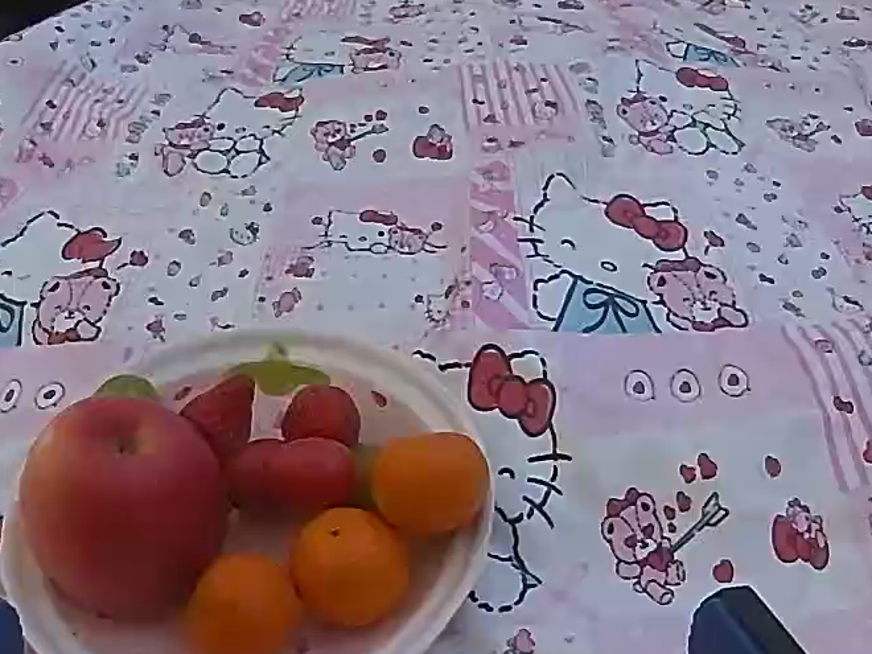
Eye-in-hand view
Figure out whether the small red fruit near (324, 412) or the apple near (119, 485) is nearer the camera.
apple
Looking at the small round orange citrus fruit near (427, 485), how wide is it? (Unit: inches)
1.7
Based on this photo, what's the distance between the small red fruit near (324, 412) and the small round orange citrus fruit near (427, 485)? (Unit: inches)
2.8
Tell me how far into the scene the small round orange citrus fruit near (427, 485) sits, measured from the camera. (Unit: inches)
11.3
